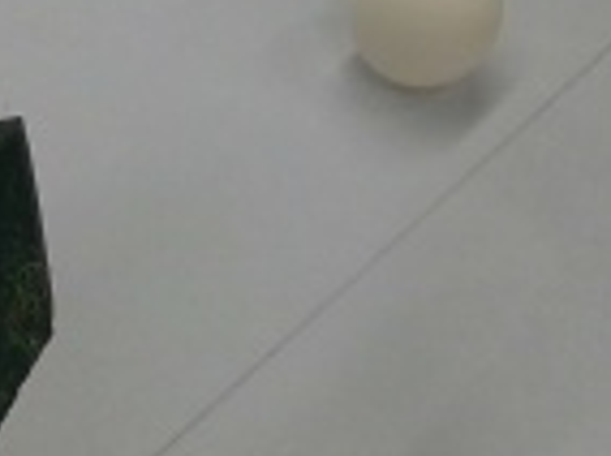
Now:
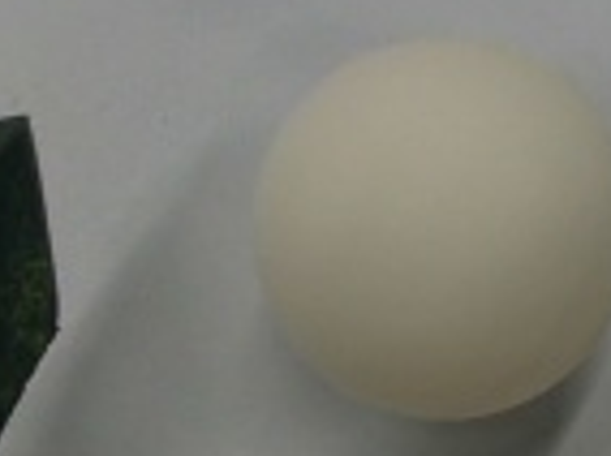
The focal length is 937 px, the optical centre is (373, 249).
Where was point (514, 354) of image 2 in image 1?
[446, 27]
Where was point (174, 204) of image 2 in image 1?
[302, 29]
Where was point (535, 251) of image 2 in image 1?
out of view
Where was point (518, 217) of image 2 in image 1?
out of view
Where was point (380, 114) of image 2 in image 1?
out of view
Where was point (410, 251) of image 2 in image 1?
out of view
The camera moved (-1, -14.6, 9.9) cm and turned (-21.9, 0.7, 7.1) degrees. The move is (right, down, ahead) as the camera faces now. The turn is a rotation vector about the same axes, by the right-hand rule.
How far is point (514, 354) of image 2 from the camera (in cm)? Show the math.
Same point in image 1: (446, 27)
Lens distortion: small
Corrected for the turn = (446, 27) rotated by (21.9, -0.7, -7.1) degrees = (389, -420)
Parallax in y = -420 - 354 = -774 px
Pixels from centre = -420 - 249 = -669 px
Depth = (focal length · move down - pixels from centre · move ahead) / parallax = (937 · (-14.6) - (-669) · 9.9) / (-774) = (-13680.2 - (-6623.1)) / (-774) = -7057.1 / (-774) = 9.1 cm
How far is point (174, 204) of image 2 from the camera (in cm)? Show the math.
Same point in image 1: (302, 29)
Lens distortion: small
Corrected for the turn = (302, 29) rotated by (21.9, -0.7, -7.1) degrees = (219, -395)
Parallax in y = -395 - 204 = -599 px
Pixels from centre = -395 - 249 = -644 px
Depth = (focal length · move down - pixels from centre · move ahead) / parallax = (937 · (-14.6) - (-644) · 9.9) / (-599) = (-13680.2 - (-6375.6)) / (-599) = -7304.6 / (-599) = 12.2 cm
